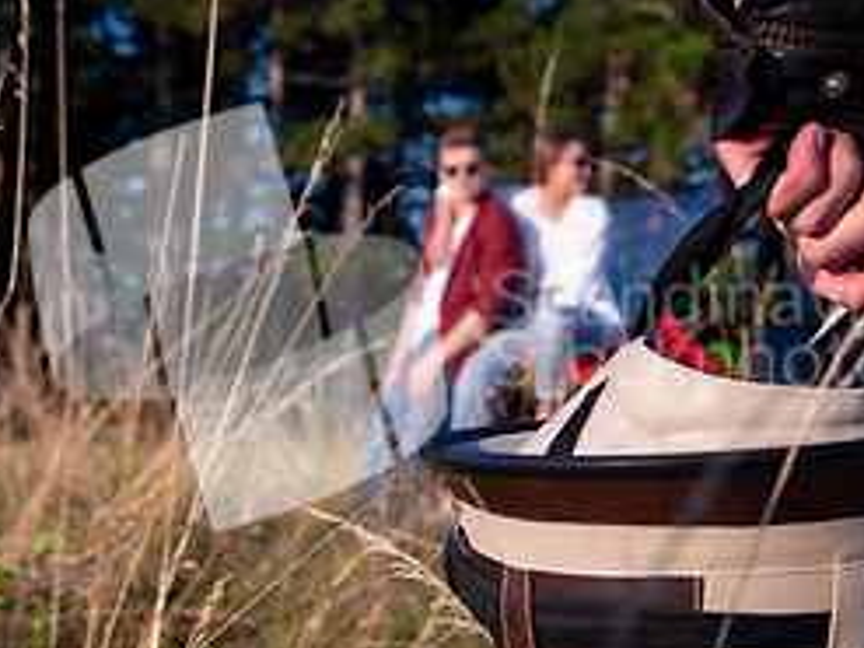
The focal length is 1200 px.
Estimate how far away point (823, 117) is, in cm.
94.9
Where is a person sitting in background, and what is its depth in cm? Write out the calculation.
Location: (456, 281)
Edges: (369, 499), (480, 134)
Size in the image = √((480 − 369)² + (499 − 134)²) = 382 px
True size ≈ 101.7 cm
Depth = focal length × true size ÷ size in the image = 1200 × 101.7 ÷ 382 = 319.5 cm
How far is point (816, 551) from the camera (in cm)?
82.3
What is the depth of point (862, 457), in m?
0.80
